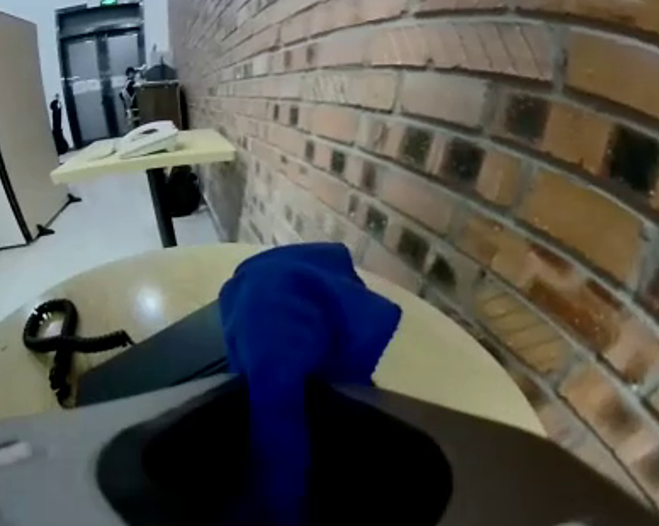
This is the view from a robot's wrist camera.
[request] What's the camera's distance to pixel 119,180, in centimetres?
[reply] 226.2 cm
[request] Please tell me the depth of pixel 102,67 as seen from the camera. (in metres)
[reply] 2.981 m
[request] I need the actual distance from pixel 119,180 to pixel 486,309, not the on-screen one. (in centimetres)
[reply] 340.0 cm
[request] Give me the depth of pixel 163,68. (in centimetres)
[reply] 243.9 cm
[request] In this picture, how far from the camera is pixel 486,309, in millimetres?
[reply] 272 mm
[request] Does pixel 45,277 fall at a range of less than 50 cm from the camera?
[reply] no
